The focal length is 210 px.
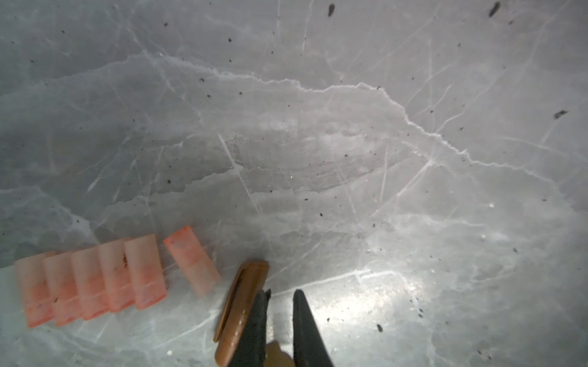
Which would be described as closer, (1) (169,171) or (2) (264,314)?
(2) (264,314)

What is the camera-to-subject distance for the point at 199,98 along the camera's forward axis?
0.12 meters

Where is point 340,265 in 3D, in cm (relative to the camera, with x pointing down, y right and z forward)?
(4.5, 3.5, 12.5)

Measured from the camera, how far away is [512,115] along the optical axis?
123mm

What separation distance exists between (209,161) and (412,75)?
0.431 ft

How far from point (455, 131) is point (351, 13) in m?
0.09

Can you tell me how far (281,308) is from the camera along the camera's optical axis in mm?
125

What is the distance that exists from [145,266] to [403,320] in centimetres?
15.5

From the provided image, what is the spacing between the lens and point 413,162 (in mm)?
124

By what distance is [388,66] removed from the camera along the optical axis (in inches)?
4.85

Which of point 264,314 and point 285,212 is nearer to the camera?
point 264,314

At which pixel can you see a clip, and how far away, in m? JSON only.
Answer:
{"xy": [243, 294], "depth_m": 0.115}

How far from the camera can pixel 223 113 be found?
0.409 ft

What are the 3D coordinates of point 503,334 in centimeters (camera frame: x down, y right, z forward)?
(8.3, 13.4, 12.4)

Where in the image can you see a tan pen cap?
(276,353)

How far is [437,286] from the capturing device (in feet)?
0.41

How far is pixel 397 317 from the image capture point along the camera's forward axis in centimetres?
12.5

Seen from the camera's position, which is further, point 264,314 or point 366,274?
point 366,274

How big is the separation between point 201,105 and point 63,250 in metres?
0.12
